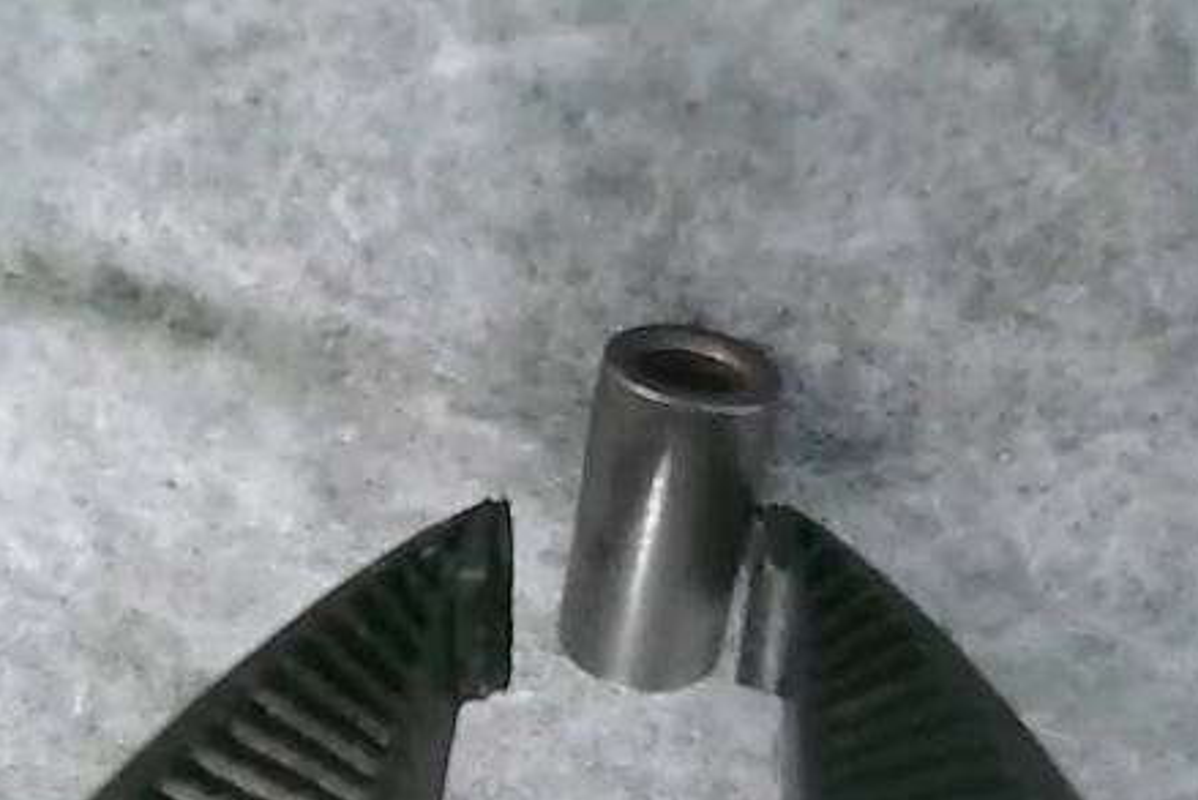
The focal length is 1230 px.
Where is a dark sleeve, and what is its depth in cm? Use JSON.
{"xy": [667, 495], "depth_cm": 11.6}
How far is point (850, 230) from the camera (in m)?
0.125
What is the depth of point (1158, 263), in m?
0.125
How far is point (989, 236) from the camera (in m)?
0.125
